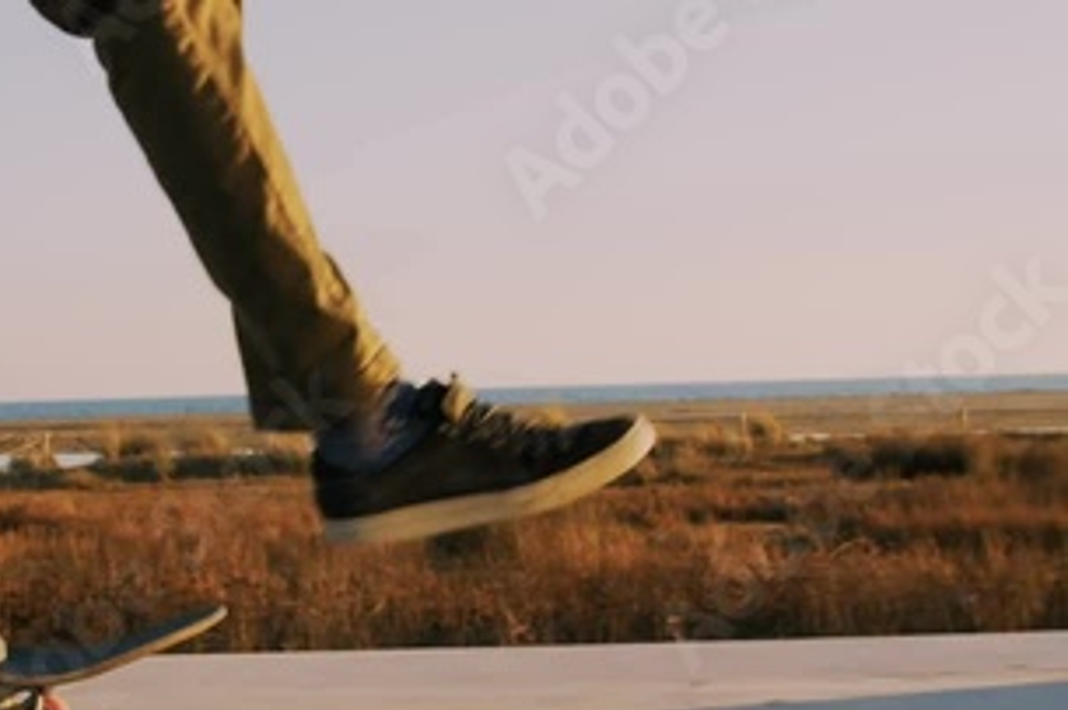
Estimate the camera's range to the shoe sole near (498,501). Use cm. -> 284.0 centimeters
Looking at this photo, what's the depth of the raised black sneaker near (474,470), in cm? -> 285.9 centimeters
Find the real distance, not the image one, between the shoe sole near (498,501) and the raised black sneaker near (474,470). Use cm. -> 3.9 centimeters
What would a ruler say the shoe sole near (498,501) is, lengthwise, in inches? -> 11.7 inches
